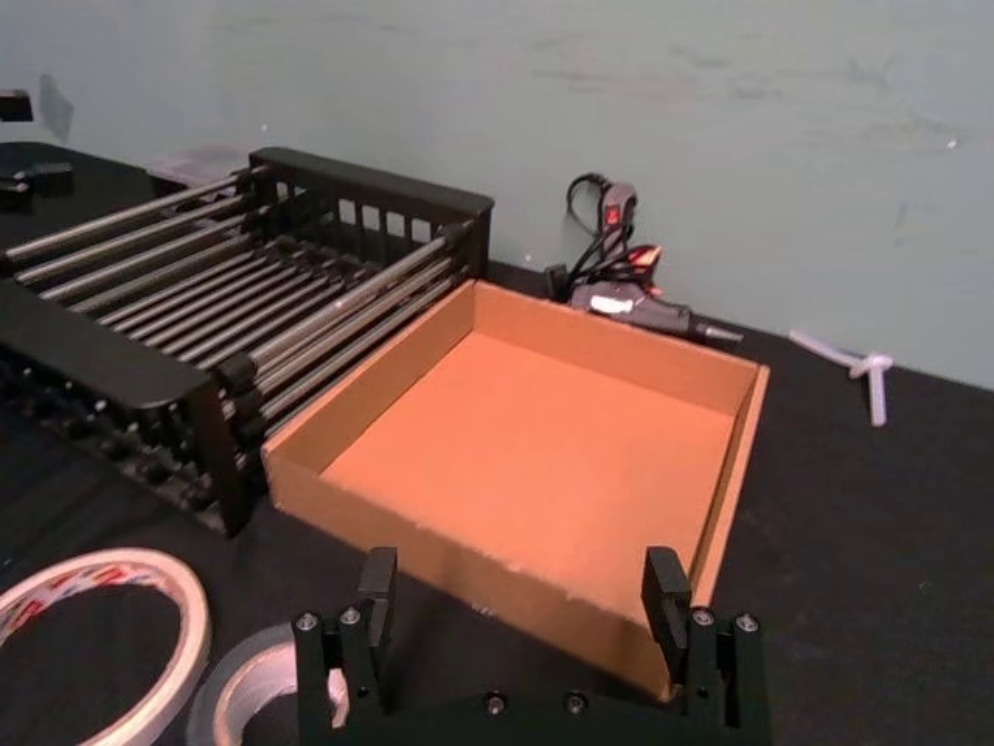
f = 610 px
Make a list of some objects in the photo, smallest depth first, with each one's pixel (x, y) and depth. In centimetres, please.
1. masking tape roll: [261, 669], 21.7 cm
2. masking tape roll: [52, 574], 25.2 cm
3. cardboard box: [521, 457], 33.9 cm
4. black roller conveyor: [166, 339], 39.5 cm
5. white plastic part: [875, 364], 39.7 cm
6. rotary tool: [612, 277], 44.1 cm

